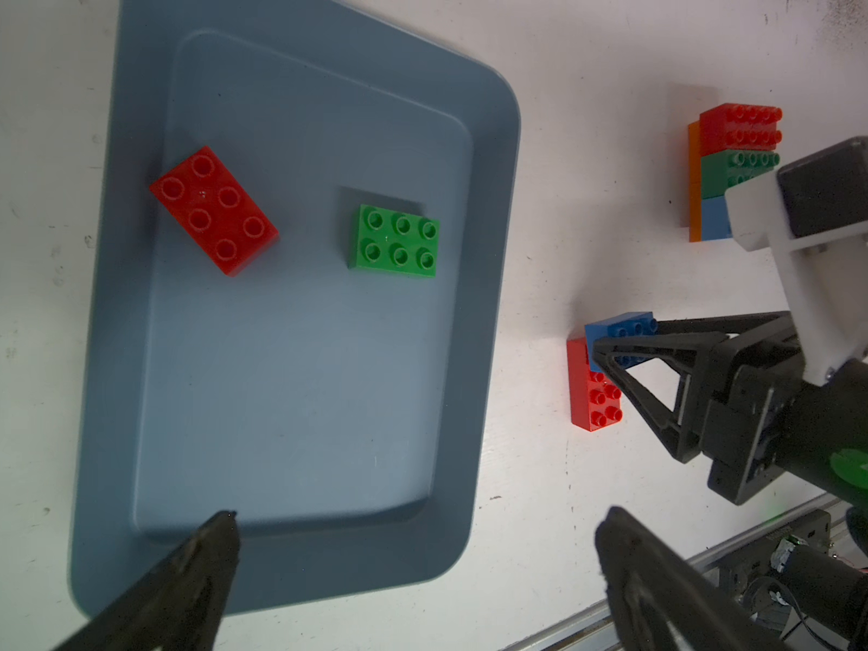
### Which horizontal direction should the grey-blue tray located at (301, 394) be moved so that it is in the centre of the image, not off to one side?
right

### Ignoring horizontal offset, is the grey-blue tray located at (301, 394) down or up from the red brick located at (214, 210) in the frame?
down

### which direction should the gripper slide sideways so it gets farther from the red brick located at (214, 210)?
right

### For the stacked bricks, the stationary target, which direction must the bright green brick located at (396, 242) be moved horizontally in the image?
right

### Which is it in the photo: is the bright green brick located at (396, 242) up or down from the grey-blue tray located at (301, 394)?
up

